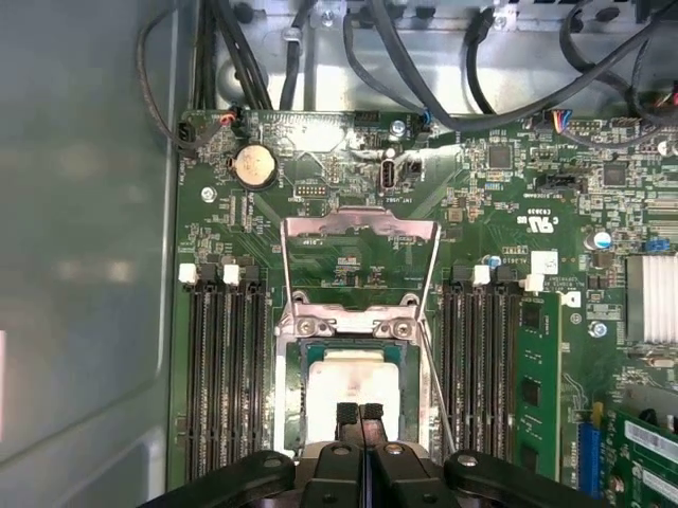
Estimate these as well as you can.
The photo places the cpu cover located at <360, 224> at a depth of 0.20 m.
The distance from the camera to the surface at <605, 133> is 0.21 m.
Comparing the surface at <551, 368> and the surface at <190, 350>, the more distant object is the surface at <190, 350>.
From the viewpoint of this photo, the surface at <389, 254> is 0.21 m away.
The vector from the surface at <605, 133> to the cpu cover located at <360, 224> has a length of 0.13 m.
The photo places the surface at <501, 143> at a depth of 0.21 m.
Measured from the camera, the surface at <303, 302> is 0.21 m away.
